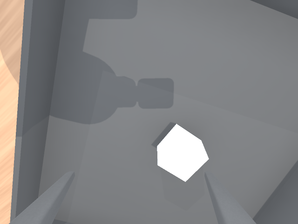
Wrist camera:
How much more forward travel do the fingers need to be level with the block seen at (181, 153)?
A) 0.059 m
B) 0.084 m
A
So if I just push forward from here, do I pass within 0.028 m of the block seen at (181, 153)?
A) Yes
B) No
B
